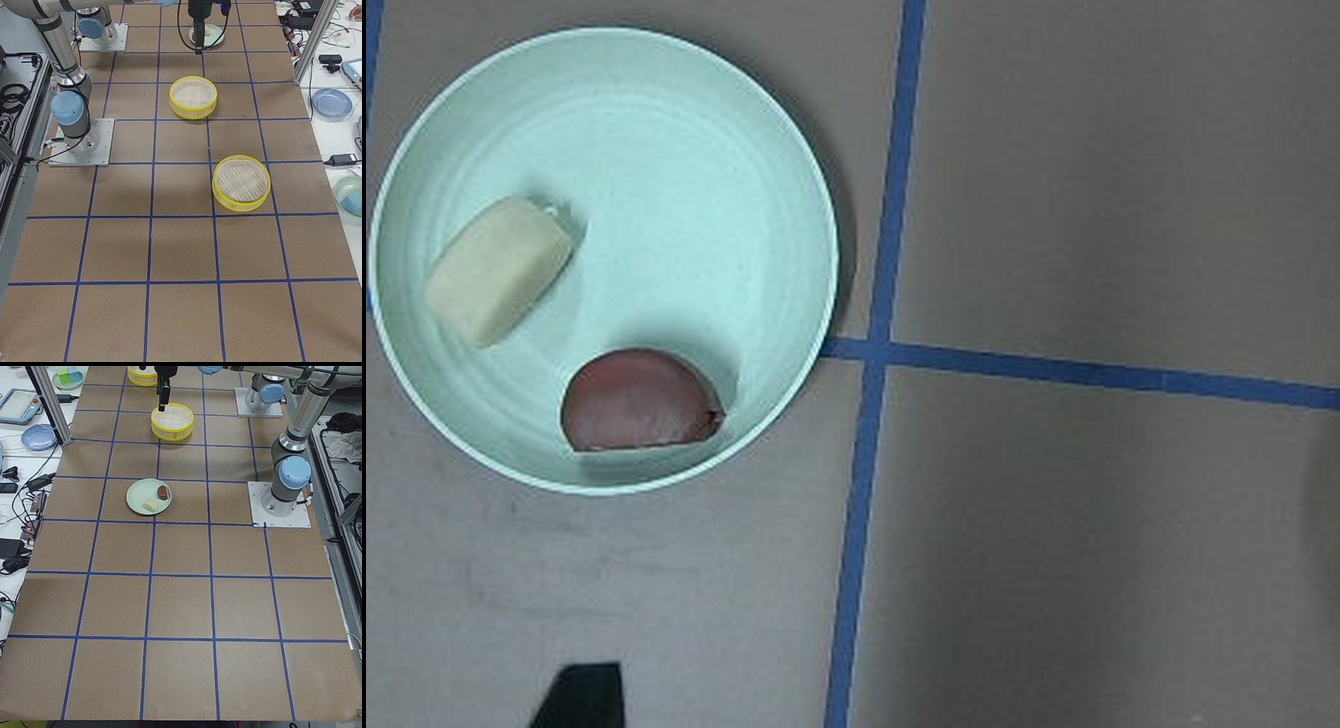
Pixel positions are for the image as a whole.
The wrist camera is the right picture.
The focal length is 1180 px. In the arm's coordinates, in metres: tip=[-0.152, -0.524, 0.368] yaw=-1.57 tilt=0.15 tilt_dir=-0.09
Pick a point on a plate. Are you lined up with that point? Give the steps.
Plate: at (653, 134)
Spot straight below the gripper: (904, 427)
Gap right in the image ~ -0.112 m
Gap up in the image ~ 0.134 m
Image right, in the arm's axes = (cos(yaw), sin(yaw)) = (cos(-1.57), sin(-1.57)) = (0.001, -1.000)
Image up, in the arm's axes = (-sin(yaw), cos(yaw)) = (1.000, 0.001)
Move = gap right * image right + gap up * image up = -0.112 * (0.001, -1.000) + 0.134 * (1.000, 0.001) = (0.134, 0.112) m
Target = tip + move = (-0.152, -0.524) + (0.134, 0.112) = (-0.018, -0.412) m
Length of the move = sqrt(0.134**2 + 0.112**2) = 0.175 m
Lined up (within 0.02 m)? 0.175 >= 0.02, so no
